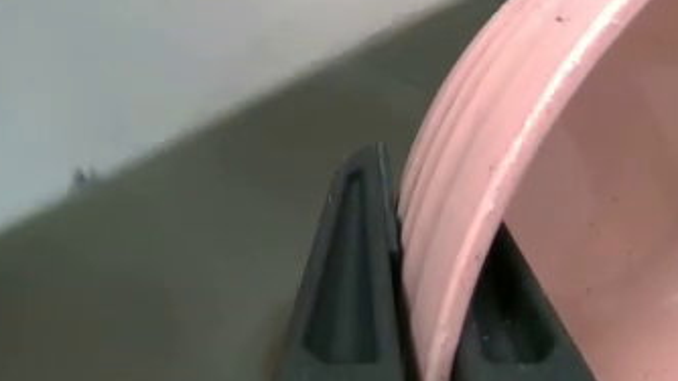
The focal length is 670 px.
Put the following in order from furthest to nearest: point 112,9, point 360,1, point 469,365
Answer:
point 360,1, point 112,9, point 469,365

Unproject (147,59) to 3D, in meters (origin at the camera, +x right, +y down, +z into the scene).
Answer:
(-0.036, -0.025, 0.130)

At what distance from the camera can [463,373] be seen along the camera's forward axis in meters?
0.076

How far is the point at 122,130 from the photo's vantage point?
0.134m

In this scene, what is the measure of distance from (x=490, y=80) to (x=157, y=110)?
0.241 feet

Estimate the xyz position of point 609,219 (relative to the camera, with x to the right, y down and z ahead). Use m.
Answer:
(0.060, 0.007, 0.145)

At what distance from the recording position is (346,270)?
3.56 inches

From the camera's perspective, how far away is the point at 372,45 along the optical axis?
15.9 cm

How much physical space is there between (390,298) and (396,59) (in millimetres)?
93

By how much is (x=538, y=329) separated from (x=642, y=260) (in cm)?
8.4

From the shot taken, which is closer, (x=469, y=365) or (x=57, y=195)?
(x=469, y=365)

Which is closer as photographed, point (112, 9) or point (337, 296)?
point (337, 296)

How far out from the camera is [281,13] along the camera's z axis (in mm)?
142

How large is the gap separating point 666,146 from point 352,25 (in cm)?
7.4

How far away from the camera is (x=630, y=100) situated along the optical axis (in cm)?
13.5

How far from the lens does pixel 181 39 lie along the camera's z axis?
0.434 feet

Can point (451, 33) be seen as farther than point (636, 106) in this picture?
Yes

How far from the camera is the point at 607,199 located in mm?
144

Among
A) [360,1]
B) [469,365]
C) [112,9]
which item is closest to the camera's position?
[469,365]

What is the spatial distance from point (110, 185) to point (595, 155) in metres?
0.100

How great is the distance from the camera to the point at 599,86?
0.131 metres

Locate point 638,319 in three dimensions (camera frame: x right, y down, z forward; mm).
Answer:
(70, 30, 152)
